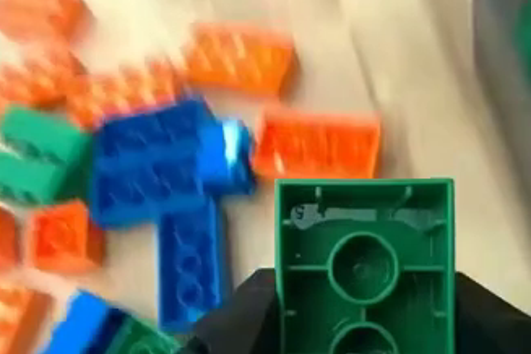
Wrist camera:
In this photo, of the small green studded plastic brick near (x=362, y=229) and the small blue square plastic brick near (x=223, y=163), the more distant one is the small blue square plastic brick.
